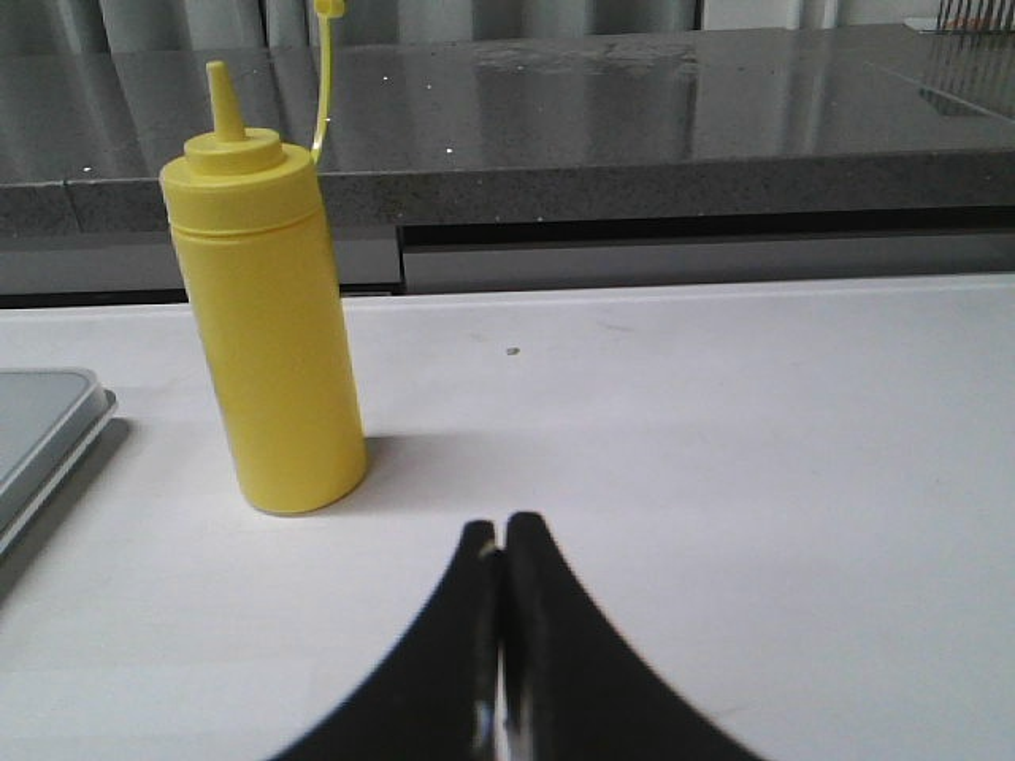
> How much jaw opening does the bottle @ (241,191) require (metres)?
0.061
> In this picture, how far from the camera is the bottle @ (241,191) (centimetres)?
29.8
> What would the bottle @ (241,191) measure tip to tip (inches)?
7.9
